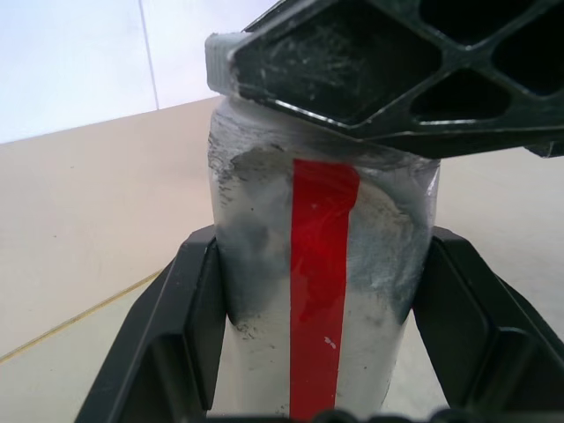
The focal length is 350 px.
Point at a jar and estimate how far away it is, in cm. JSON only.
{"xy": [322, 292], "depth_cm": 7.3}
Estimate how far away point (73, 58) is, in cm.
51.9
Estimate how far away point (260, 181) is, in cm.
6.7
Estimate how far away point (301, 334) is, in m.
0.079
